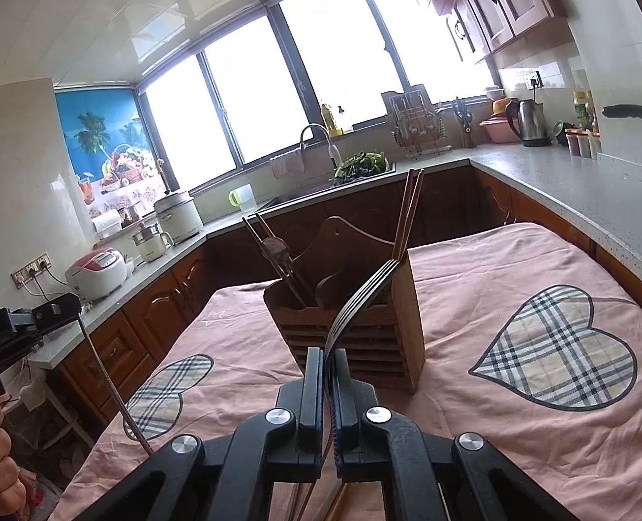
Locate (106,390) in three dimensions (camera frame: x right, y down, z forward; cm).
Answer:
(-80.7, 47.4, 84.5)

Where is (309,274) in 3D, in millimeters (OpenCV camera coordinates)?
(-13, 16, 355)

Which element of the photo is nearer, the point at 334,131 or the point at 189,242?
the point at 189,242

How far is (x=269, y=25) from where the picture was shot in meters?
1.712

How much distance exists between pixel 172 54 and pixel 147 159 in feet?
3.056

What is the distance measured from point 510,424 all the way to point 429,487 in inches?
9.22

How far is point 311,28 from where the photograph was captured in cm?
168.2

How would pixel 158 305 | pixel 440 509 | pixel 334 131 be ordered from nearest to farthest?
1. pixel 440 509
2. pixel 158 305
3. pixel 334 131

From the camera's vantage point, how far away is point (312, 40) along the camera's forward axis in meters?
1.722

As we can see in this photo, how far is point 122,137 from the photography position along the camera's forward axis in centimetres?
186.2

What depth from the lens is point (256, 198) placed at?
2059 mm

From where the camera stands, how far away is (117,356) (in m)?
0.942

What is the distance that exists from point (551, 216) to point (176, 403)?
0.802 metres

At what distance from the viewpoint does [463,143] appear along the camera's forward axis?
147.3cm

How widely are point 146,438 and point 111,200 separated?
78.15 inches

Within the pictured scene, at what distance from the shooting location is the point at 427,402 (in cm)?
27.2

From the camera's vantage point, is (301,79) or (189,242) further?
(301,79)

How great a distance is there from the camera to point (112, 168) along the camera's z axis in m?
1.762

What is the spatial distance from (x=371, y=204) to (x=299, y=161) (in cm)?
74.0

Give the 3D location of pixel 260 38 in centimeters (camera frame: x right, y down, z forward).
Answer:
(-44.5, -165.8, 176.9)

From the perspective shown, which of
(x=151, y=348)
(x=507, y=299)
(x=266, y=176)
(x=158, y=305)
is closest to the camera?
(x=507, y=299)

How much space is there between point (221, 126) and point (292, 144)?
598 millimetres
